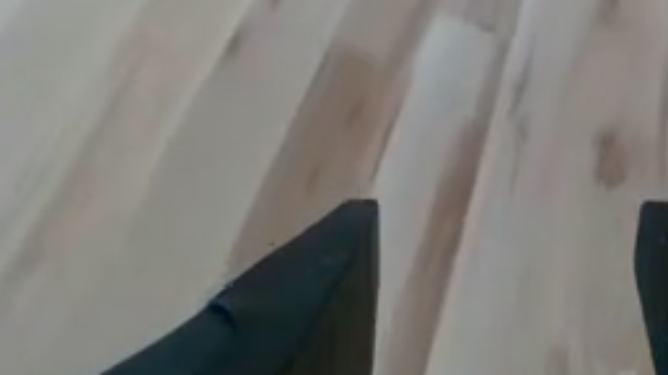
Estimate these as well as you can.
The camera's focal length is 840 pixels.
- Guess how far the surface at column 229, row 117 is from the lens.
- 38.4cm
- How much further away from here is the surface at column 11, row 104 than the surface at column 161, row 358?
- 29.8cm
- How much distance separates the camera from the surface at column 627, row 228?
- 39.1cm
